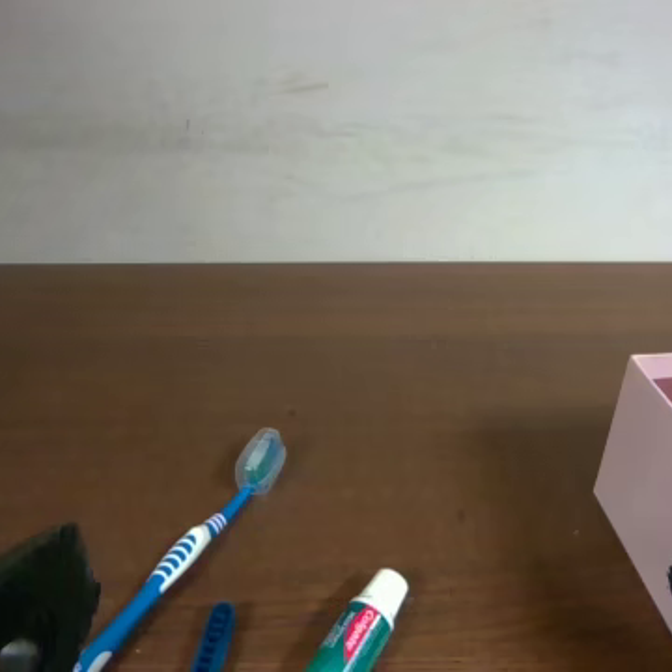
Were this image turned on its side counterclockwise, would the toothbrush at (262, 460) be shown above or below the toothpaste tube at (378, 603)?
below
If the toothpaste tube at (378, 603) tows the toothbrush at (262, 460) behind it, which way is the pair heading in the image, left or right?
right
